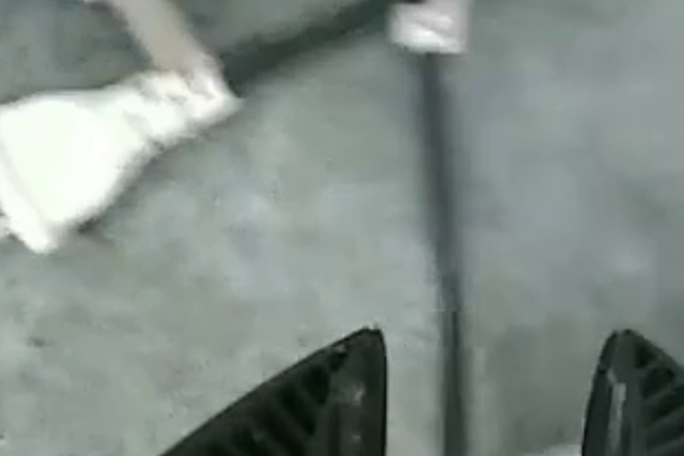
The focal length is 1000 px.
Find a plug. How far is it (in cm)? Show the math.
Pixel: (52, 159)
Opposite edges: (25, 100), (108, 207)
Size in pixels = √((108 − 25)² + (207 − 100)²) = 135 px
Real size ≈ 2.0 cm
Depth = focal length × real size / size in pixels = 1000 × 2.0 / 135 = 14.8 cm
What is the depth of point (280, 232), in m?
0.17
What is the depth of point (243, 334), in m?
0.18
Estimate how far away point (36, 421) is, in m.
0.17
